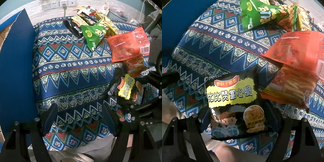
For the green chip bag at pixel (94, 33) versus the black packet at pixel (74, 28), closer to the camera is the green chip bag.
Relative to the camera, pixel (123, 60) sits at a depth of 20.0 cm.
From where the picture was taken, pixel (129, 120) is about 13.5 cm away.
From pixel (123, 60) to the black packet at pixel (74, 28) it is 17.7 cm.
